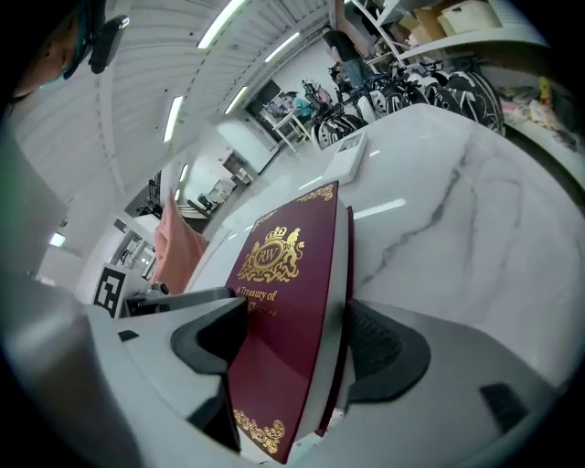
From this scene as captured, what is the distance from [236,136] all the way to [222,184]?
75.16 inches

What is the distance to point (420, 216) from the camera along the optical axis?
97 millimetres

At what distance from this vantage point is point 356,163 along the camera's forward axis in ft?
0.640

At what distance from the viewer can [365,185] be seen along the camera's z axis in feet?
0.549

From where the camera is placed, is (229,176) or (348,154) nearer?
(348,154)

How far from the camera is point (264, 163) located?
5003mm

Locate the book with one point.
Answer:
(293, 293)

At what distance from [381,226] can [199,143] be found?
610.8 centimetres

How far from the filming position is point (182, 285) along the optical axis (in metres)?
0.630

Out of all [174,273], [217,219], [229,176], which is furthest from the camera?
[229,176]

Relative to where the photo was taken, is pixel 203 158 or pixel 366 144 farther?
pixel 203 158

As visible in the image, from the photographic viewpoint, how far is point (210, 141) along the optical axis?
12.752 feet

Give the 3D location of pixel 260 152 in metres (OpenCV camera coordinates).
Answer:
(-1.345, -3.090, 4.946)

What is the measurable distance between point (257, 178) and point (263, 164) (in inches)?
30.78

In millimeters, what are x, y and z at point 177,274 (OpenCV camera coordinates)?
(-659, 248, 621)

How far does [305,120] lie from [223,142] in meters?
2.964

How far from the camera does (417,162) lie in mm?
127

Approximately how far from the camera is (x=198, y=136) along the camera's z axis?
147.80 inches
